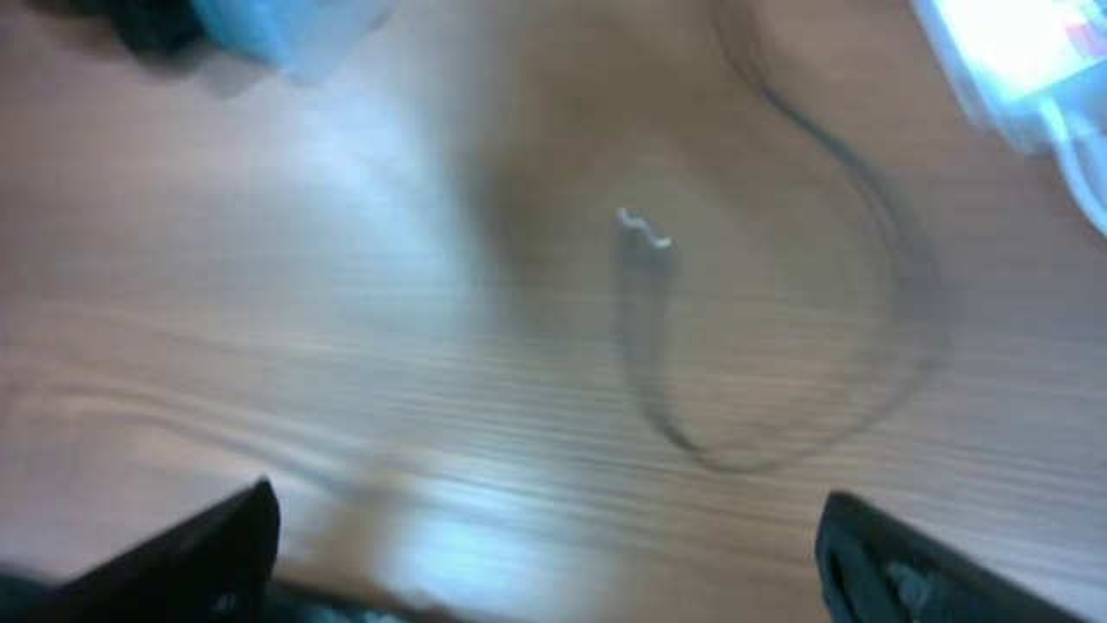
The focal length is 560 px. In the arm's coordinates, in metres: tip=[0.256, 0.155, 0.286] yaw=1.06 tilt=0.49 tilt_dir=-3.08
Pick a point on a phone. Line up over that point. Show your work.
Phone: pixel (286, 26)
Spot straight below the gripper: (673, 353)
Error right in the picture ≈ -0.142 m
Error up in the picture ≈ 0.147 m
Picture right, in the arm's axes = (cos(yaw), sin(yaw)) = (cos(1.06), sin(1.06)) = (0.489, 0.872)
Picture up, in the arm's axes = (-sin(yaw), cos(yaw)) = (-0.872, 0.489)
Move = error right × picture right + error up × picture up = -0.142 × (0.489, 0.872) + 0.147 × (-0.872, 0.489) = (-0.198, -0.052) m
Goal = tip + move = (0.256, 0.155) + (-0.198, -0.052) = (0.058, 0.103) m
Length of the move = √((-0.198)² + (-0.052)²) = 0.205 m
Lined up before moving (within 0.02 m)? 0.205 ≥ 0.02, so no
